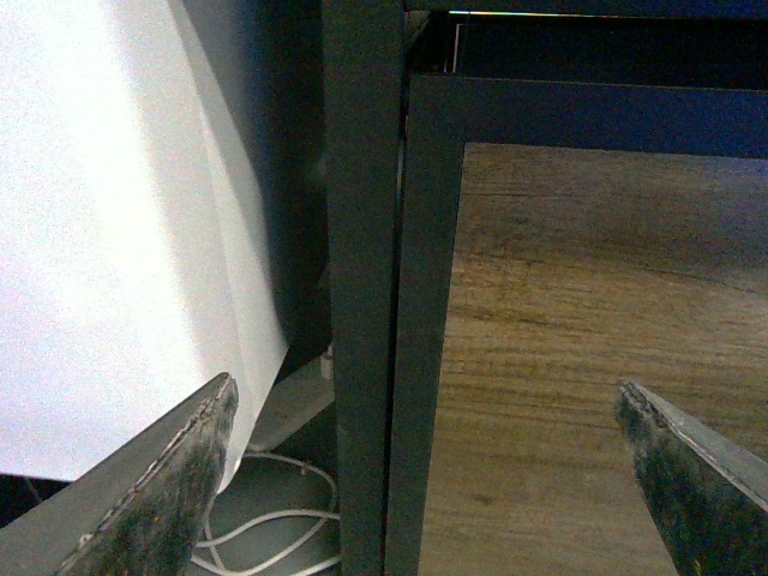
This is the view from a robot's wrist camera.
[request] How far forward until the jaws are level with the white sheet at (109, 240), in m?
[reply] 0.090 m.
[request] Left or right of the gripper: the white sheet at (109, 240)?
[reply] Left.
